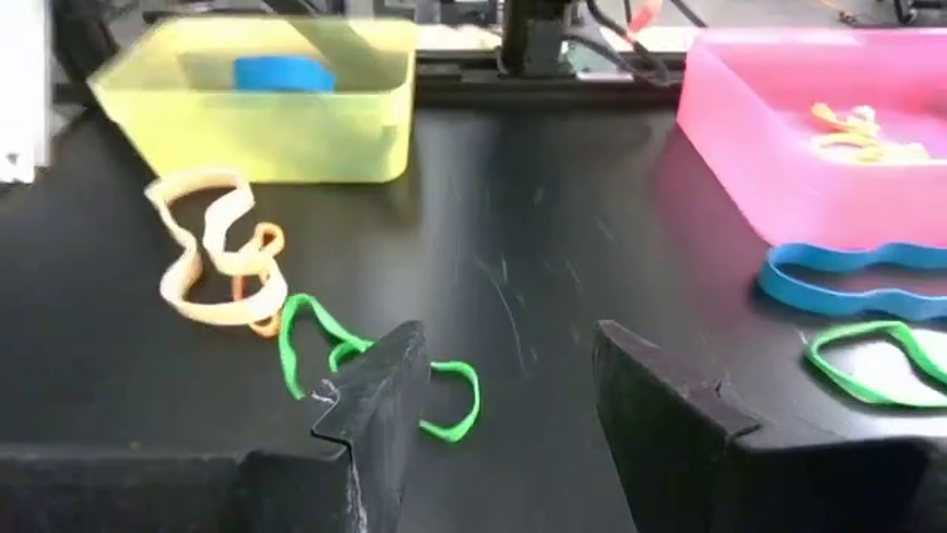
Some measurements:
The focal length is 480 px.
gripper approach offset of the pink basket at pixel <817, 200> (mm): 155
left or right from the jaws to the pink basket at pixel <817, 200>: right
